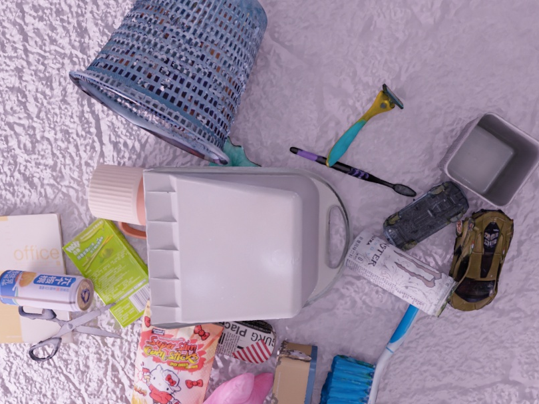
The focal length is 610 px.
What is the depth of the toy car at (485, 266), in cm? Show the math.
Edges: (487, 209), (472, 310)
True size ≈ 13.8 cm
Size in pixels = √((487 − 472)² + (310 − 209)²) = 102 px
Depth = focal length × true size ÷ size in pixels = 610 × 13.8 ÷ 102 = 82.5 cm
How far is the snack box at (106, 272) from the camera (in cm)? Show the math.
Edges: (79, 233), (141, 315)
True size ≈ 15.6 cm
Size in pixels = √((141 − 79)² + (315 − 233)²) = 103 px
Depth = focal length × true size ÷ size in pixels = 610 × 15.6 ÷ 103 = 92.4 cm
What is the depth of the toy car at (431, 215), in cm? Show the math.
Edges: (386, 239), (463, 192)
True size ≈ 12.3 cm
Size in pixels = √((463 − 386)² + (239 − 192)²) = 90 px
Depth = focal length × true size ÷ size in pixels = 610 × 12.3 ÷ 90 = 83.4 cm
